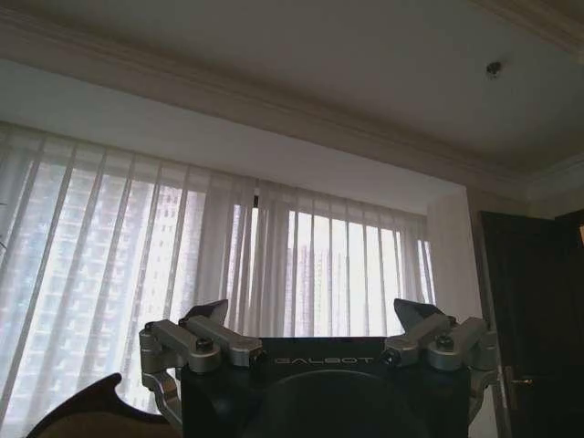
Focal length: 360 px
1. What depth does the camera see the surface at 113,406 at in cm?
162
2. the camera and the surface at 504,259 less than 410 centimeters apart? Answer yes or no.
yes
3. What's the camera's distance to the surface at 438,124 in cm?
233
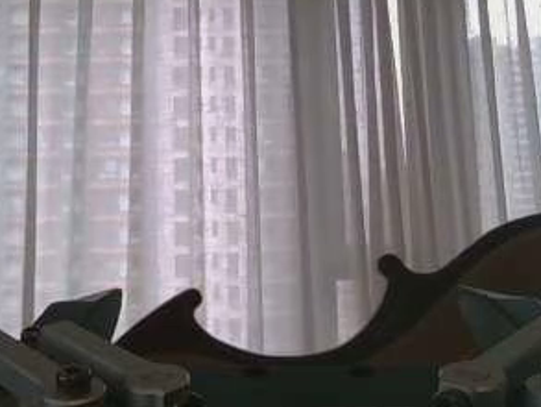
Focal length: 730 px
4. What depth does the camera see the surface at 23,204 at in cm?
245
5. the camera and the surface at 82,36 less than 200 centimeters apart? Answer yes or no.
no
6. What's the camera's distance to the surface at 10,4 in cm?
250
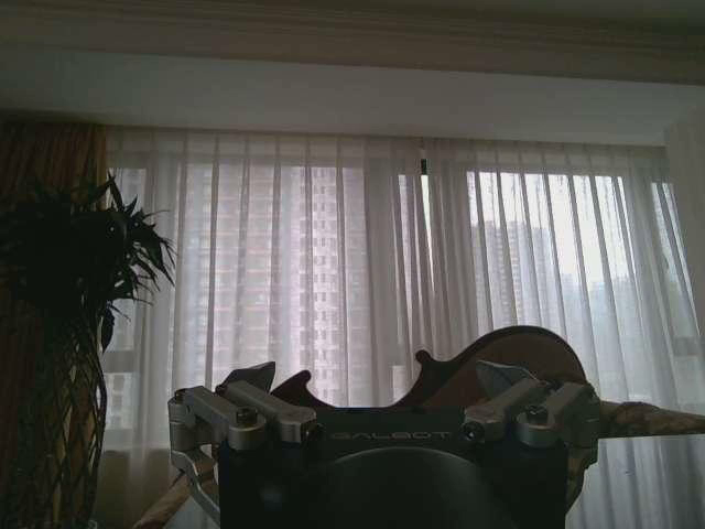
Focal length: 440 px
7. What depth does the camera see the surface at 614,89 at in cm?
216
8. the camera and the surface at 333,216 less than 400 centimeters apart? Answer yes or no.
yes
9. What's the camera's distance to the surface at 651,23 in cm?
205
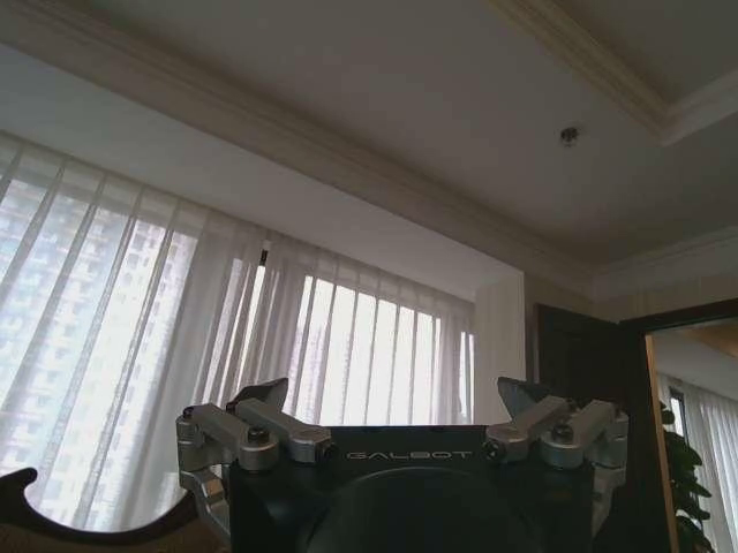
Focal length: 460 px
10. What depth does the camera see the surface at 95,513 at in cm?
201
11. the camera and the surface at 505,30 less than 300 centimeters apart? Answer yes or no.
yes
12. What's the camera's distance to the surface at 191,192 in cm?
244
